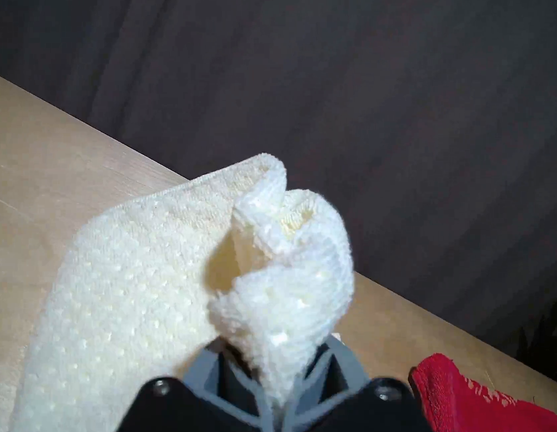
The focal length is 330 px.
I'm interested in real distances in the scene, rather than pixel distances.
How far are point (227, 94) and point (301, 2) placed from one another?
0.919ft

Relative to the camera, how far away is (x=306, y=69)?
2.579 feet

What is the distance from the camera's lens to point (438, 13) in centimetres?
69.3

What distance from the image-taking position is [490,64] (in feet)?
2.400

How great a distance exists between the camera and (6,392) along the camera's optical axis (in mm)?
128

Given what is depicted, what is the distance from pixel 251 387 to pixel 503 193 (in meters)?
1.048

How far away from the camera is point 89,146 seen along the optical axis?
308mm

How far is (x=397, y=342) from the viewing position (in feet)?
1.122

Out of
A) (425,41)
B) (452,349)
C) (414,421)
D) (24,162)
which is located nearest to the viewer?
(414,421)

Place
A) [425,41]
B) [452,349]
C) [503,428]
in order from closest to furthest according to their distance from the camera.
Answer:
[503,428] → [452,349] → [425,41]

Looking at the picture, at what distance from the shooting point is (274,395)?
0.084 meters

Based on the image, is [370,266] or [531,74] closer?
[531,74]

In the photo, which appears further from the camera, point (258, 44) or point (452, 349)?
point (258, 44)

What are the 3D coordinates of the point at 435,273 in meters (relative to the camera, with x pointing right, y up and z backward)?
(0.526, -0.190, -1.038)

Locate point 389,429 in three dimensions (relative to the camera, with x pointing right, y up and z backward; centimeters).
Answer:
(2.3, -4.4, -6.0)

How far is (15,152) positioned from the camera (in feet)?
0.804

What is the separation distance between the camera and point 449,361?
0.992ft

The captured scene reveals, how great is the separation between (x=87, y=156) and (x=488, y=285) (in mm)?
1211

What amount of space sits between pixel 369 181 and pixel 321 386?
0.875 m

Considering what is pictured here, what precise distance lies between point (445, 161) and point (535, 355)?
2.535 feet

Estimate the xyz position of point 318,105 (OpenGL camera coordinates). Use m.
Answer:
(0.102, 0.284, -0.829)

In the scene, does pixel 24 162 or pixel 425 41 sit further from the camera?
pixel 425 41

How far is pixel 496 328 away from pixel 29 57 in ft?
5.842
